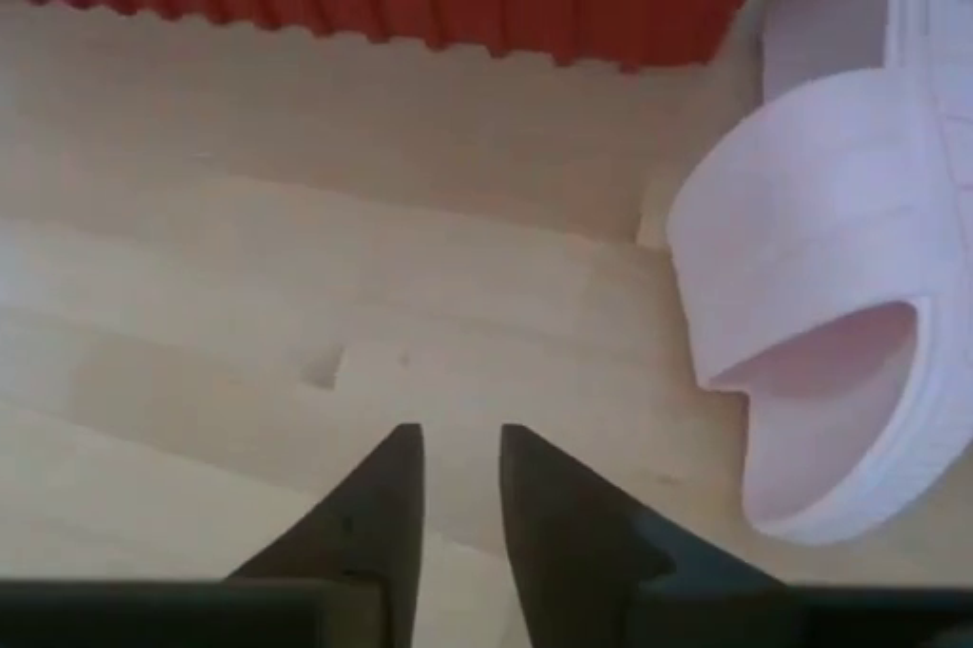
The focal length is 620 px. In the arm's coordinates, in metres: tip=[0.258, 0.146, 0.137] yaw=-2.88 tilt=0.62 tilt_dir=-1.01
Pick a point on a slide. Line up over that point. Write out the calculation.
Slide: at (858, 285)
Spot straight below the gripper: (510, 468)
Offset right in the image ≈ 0.102 m
Offset up in the image ≈ 0.048 m
Image right, in the arm's axes = (cos(yaw), sin(yaw)) = (cos(-2.88), sin(-2.88)) = (-0.966, -0.259)
Image up, in the arm's axes = (-sin(yaw), cos(yaw)) = (0.259, -0.966)
Move = offset right × image right + offset up × image up = 0.102 × (-0.966, -0.259) + 0.048 × (0.259, -0.966) = (-0.086, -0.073) m
Goal = tip + move = (0.258, 0.146) + (-0.086, -0.073) = (0.172, 0.073) m
Length of the move = √((-0.086)² + (-0.073)²) = 0.113 m
Already lined up (within 0.02 m)? 0.113 ≥ 0.02, so no
